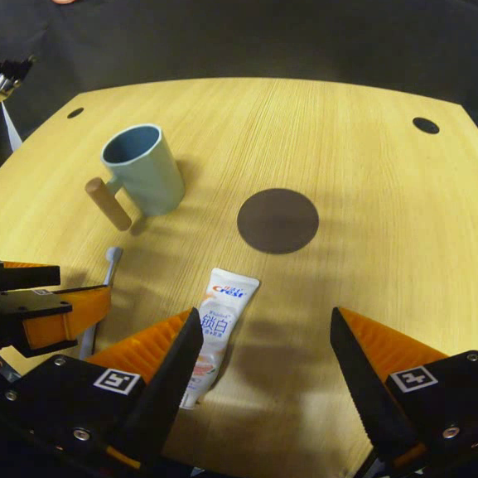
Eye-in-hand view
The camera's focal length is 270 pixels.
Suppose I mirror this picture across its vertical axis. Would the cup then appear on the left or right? Right.
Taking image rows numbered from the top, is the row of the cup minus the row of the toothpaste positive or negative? Negative.
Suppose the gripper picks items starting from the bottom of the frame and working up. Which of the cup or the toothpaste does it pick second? The cup.
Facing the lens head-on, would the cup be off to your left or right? Right.
